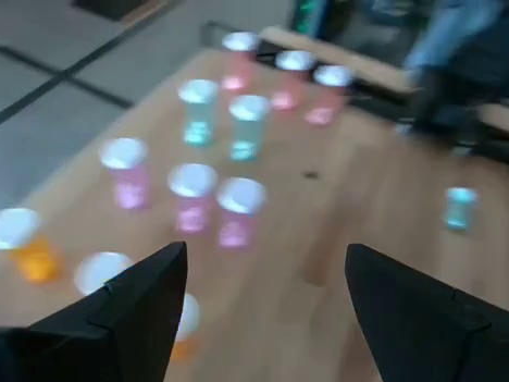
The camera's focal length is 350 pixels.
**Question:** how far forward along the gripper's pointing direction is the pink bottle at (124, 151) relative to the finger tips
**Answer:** About 15.9 centimetres.

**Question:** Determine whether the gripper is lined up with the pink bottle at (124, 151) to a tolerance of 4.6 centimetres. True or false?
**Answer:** False.

